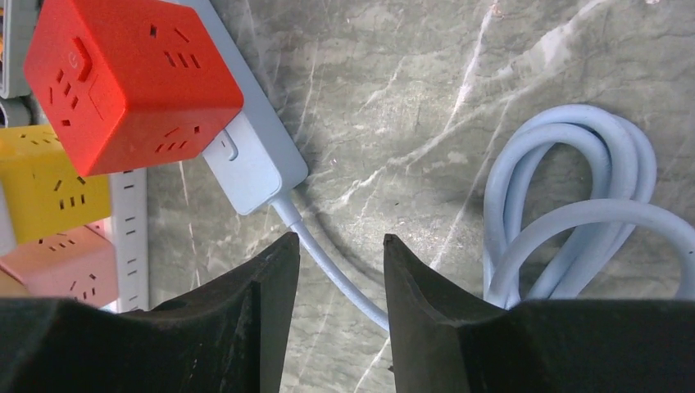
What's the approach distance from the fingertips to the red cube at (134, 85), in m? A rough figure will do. Estimated 0.03 meters.
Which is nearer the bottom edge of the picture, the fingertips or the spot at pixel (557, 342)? The spot at pixel (557, 342) is nearer the bottom of the picture than the fingertips.
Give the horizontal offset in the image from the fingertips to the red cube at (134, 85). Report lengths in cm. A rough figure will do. Close to 8 centimeters to the left.
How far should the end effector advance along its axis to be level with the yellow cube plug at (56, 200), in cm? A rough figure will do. Something like 6 centimeters.
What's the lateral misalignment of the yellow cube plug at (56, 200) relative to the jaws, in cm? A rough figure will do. Roughly 19 centimeters to the left.
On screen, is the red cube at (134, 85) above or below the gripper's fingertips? In the image, the red cube at (134, 85) is above the gripper's fingertips.
